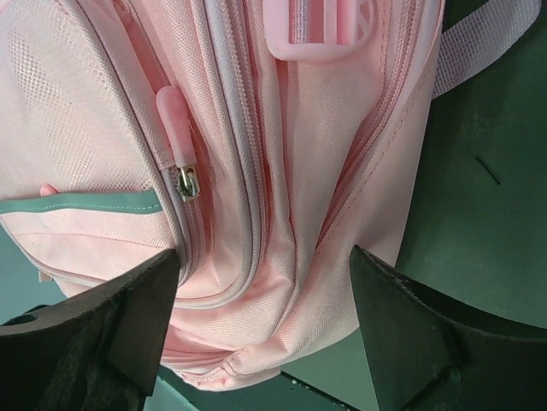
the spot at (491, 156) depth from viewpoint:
14.0 cm
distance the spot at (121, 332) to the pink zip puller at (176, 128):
7.2 cm
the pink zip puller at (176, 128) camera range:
12.4 cm
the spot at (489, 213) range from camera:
14.6 cm
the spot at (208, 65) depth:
10.8 cm
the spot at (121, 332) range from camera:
8.9 cm
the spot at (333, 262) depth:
15.2 cm
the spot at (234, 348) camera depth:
17.8 cm
